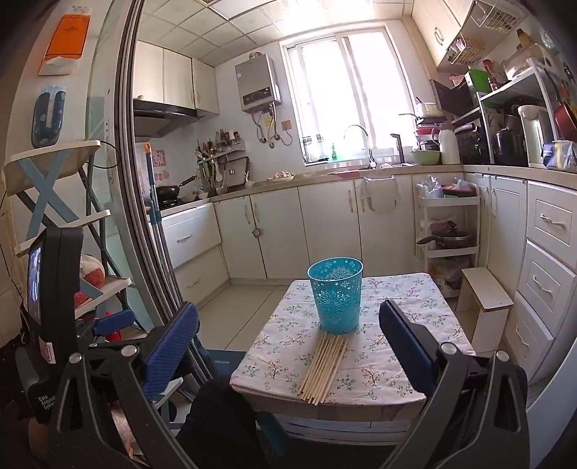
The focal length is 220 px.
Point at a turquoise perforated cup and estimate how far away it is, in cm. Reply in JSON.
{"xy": [333, 287], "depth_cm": 45.4}
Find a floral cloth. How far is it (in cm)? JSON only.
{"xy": [371, 376], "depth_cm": 34.4}
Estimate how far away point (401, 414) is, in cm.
26.3
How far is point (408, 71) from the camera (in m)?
1.285
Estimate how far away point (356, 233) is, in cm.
138.6
